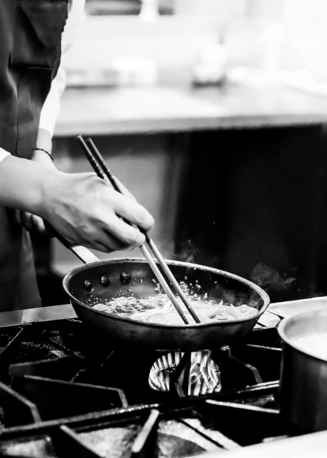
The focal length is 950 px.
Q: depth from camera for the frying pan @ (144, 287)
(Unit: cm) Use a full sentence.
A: The distance between the lens and the frying pan @ (144, 287) is 135.0 cm.
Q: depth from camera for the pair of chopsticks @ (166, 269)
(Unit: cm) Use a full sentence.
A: The distance between the lens and the pair of chopsticks @ (166, 269) is 124.9 cm.
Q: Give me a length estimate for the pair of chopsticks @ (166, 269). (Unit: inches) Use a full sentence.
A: The length of the pair of chopsticks @ (166, 269) is about 11.3 in.
